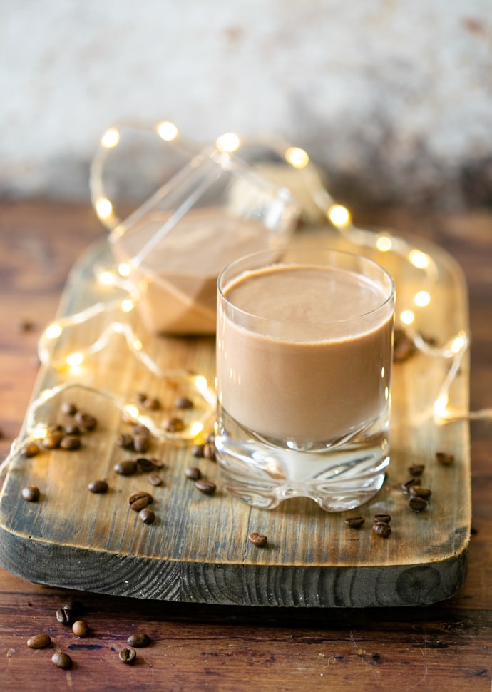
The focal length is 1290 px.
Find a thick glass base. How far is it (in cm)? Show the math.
Location: (302, 469)
Opposite edges: (219, 464), (385, 473)
Apparent size = sqrt((385 - 219)^2 + (473 - 464)^2) = 166 px
Actual size ≈ 6.6 cm
Distance from the camera = focal length * actual size / apparent size = 1290 * 6.6 / 166 = 51.3 cm
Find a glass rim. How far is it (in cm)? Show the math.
Location: (306, 264)
Opposite edges: (218, 277), (393, 281)
Apparent size = sqrt((393 - 218)^2 + (281 - 277)^2) = 175 px
Actual size ≈ 7.0 cm
Distance from the camera = focal length * actual size / apparent size = 1290 * 7.0 / 175 = 51.6 cm
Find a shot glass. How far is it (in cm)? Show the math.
Location: (303, 377)
Opposite edges: (303, 494), (305, 250)
Apparent size = sqrt((305 - 303)^2 + (494 - 250)^2) = 244 px
Actual size ≈ 9.5 cm
Distance from the camera = focal length * actual size / apparent size = 1290 * 9.5 / 244 = 50.2 cm
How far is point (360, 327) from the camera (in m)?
0.486
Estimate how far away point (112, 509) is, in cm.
50.9
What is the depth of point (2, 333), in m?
0.664
